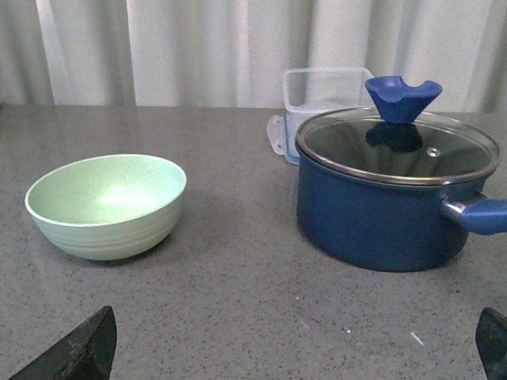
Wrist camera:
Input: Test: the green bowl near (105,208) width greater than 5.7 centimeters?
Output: yes
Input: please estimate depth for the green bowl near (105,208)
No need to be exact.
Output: 0.42 meters
